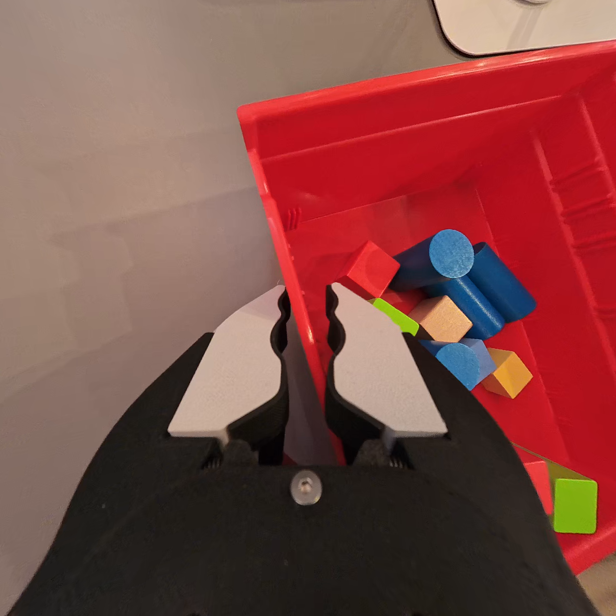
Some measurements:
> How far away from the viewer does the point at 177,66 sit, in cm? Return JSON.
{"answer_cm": 19.5}
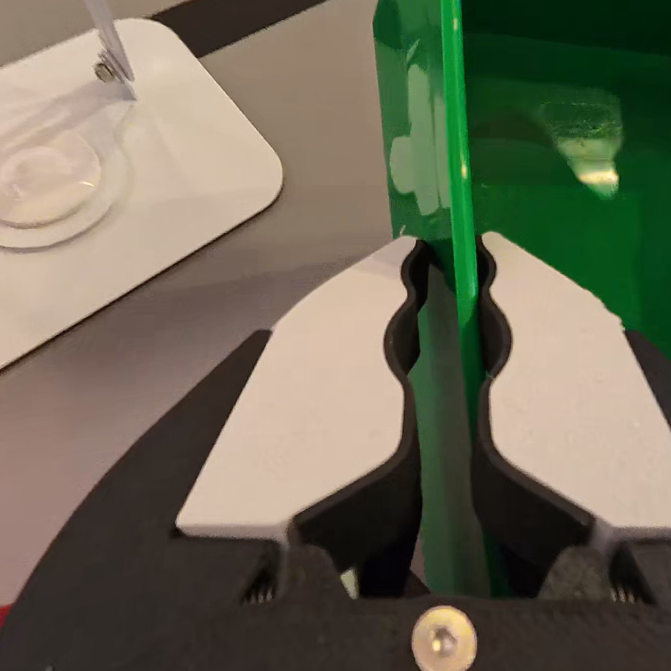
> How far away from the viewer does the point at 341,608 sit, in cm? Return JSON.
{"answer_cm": 5.6}
